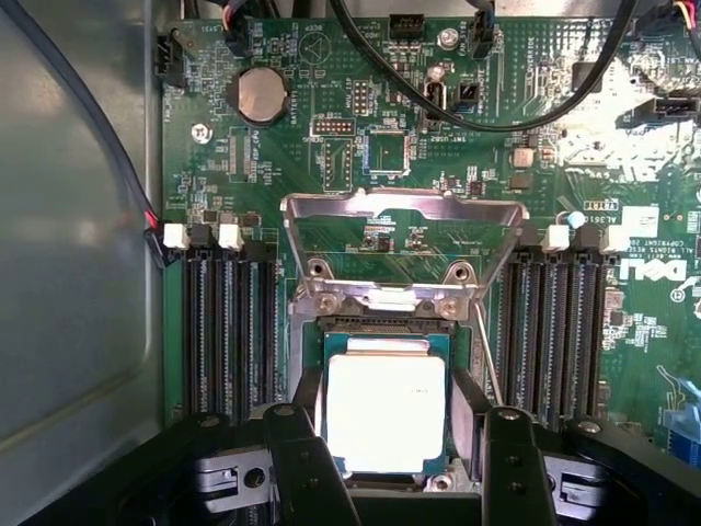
What depth does the camera see the spot at pixel (551,365) at? (Unit: mm)
Answer:
167 millimetres.
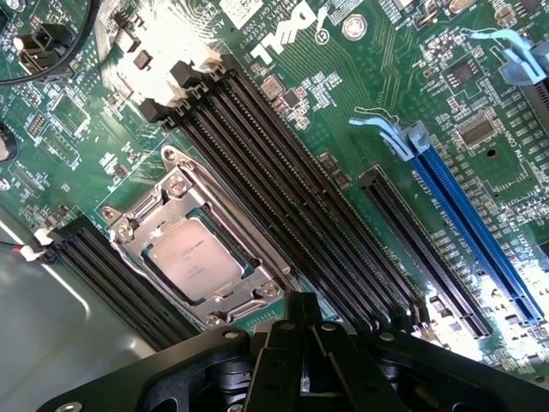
What depth does the camera see the metal retention bracket at (249,248) at? (Unit: mm)
Answer:
166 millimetres.
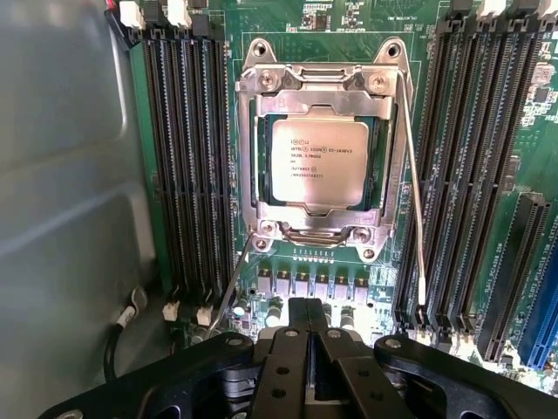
What depth does the camera see the socket at (248,175) at? (Unit: mm)
Answer:
171 millimetres.
